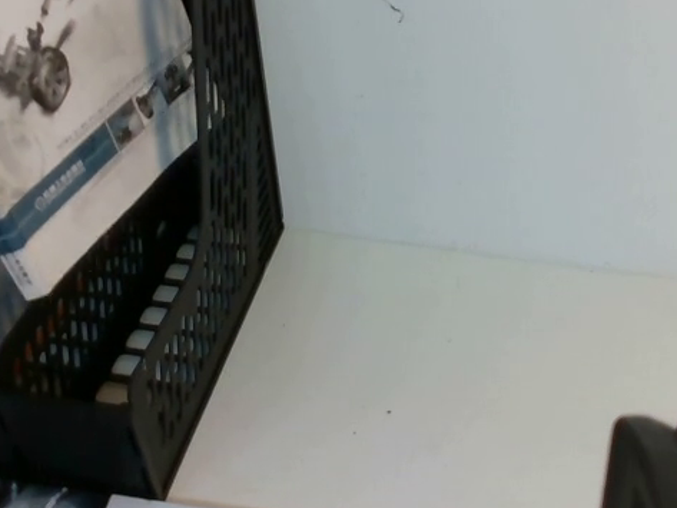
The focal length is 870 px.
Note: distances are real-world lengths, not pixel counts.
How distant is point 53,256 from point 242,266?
6.64 inches

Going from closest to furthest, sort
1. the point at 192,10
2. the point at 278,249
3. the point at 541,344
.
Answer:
the point at 192,10 → the point at 541,344 → the point at 278,249

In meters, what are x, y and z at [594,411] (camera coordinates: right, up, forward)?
(0.161, -0.099, 0.553)

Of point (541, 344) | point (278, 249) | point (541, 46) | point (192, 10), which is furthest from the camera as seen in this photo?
point (278, 249)

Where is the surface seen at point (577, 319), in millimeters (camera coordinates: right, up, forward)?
(166, -46, 610)

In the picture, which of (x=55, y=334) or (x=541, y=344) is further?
(x=541, y=344)

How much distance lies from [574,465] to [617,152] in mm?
202

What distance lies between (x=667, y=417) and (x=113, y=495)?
1.115ft

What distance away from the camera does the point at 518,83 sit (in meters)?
0.552

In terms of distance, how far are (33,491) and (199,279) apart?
0.158 m

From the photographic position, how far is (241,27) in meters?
0.540

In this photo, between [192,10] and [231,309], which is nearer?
[192,10]

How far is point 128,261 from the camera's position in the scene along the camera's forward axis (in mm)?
615

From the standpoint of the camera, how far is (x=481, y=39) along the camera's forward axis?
1.756 feet

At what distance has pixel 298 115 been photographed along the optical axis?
61.3 centimetres

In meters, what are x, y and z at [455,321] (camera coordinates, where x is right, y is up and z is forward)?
(0.083, -0.048, 0.614)

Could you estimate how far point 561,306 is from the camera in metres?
0.618

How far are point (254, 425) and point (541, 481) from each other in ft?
0.588

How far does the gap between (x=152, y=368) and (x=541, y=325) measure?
27.6cm

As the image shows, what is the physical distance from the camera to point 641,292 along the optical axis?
62.5 centimetres

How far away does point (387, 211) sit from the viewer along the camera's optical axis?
0.656 metres

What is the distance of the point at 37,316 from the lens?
51.2 centimetres
